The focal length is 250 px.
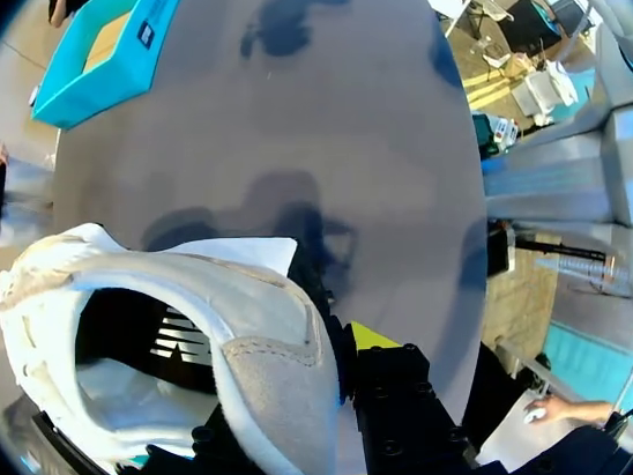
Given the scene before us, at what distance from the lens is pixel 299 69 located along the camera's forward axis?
1.161ft

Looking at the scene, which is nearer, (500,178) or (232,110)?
(232,110)

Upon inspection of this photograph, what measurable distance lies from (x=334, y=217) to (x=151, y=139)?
0.358 m

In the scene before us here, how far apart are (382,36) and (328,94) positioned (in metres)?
0.202

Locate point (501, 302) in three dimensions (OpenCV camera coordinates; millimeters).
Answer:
(1263, 460, 1281)

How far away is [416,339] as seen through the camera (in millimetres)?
406

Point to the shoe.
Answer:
(270, 373)

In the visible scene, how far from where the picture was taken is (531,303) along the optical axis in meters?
1.324

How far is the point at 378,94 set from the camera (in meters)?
0.368

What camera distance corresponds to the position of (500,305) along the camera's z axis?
50.48 inches

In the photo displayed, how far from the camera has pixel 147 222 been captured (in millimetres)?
350

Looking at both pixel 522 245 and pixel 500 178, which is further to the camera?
pixel 522 245

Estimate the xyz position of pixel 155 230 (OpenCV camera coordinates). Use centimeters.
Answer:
(-27.6, -1.0, 35.3)

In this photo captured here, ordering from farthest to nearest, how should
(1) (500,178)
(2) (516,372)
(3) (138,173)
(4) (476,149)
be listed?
(2) (516,372) > (1) (500,178) > (4) (476,149) > (3) (138,173)

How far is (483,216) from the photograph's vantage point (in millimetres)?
401

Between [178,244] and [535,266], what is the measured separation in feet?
6.996

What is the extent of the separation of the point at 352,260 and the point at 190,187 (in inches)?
11.41

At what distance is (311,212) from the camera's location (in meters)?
0.373
